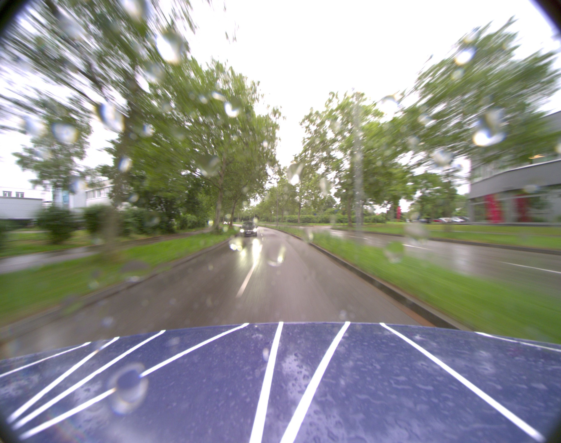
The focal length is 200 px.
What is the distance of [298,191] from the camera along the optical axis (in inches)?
2219

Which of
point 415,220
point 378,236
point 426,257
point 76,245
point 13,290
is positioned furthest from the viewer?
point 415,220

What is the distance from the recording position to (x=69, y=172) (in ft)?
74.6

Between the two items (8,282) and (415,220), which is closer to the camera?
(8,282)

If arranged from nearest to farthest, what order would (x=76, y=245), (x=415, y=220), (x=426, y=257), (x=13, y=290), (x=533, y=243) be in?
(x=13, y=290)
(x=426, y=257)
(x=533, y=243)
(x=76, y=245)
(x=415, y=220)

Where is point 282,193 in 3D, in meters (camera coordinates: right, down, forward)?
(0.26, -7.75, 50.65)

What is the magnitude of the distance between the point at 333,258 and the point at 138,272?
6859mm

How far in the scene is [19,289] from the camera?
4.75 m

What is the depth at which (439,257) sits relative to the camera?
818 centimetres

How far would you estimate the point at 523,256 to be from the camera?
8.07 meters

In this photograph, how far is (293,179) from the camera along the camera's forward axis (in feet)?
180

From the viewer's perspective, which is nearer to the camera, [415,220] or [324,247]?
[324,247]

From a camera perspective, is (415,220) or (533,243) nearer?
(533,243)

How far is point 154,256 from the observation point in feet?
29.8

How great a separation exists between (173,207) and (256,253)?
17961 millimetres

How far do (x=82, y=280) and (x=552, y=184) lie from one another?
2759 cm

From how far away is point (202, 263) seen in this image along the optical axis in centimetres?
840

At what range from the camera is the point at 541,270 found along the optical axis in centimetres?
605

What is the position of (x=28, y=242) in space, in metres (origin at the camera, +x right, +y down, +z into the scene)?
(-14.68, 1.10, 11.45)

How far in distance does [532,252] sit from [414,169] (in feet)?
32.3

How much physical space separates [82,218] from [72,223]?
2.16 m

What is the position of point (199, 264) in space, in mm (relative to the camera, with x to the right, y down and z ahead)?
(-3480, 1726, 8305)

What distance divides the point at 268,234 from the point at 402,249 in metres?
16.7
